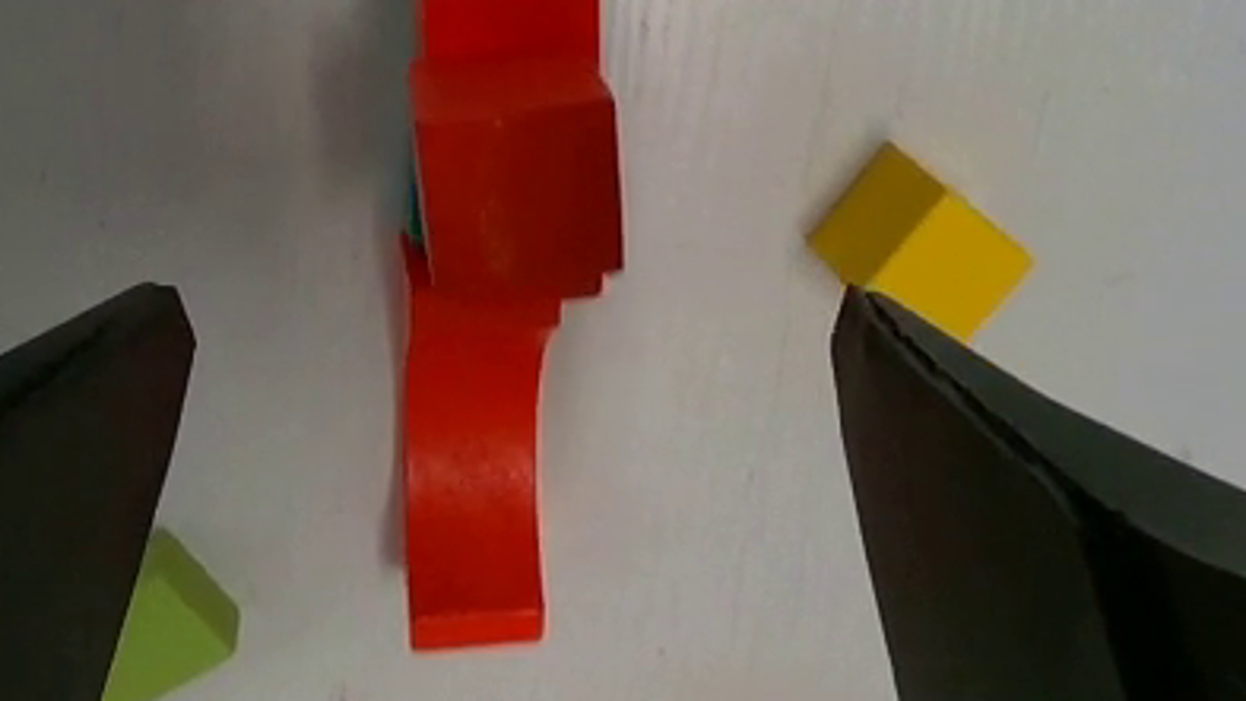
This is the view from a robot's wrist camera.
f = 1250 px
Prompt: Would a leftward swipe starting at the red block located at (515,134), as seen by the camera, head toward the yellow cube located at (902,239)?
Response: no

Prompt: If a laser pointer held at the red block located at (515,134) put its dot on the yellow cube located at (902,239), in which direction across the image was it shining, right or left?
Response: right

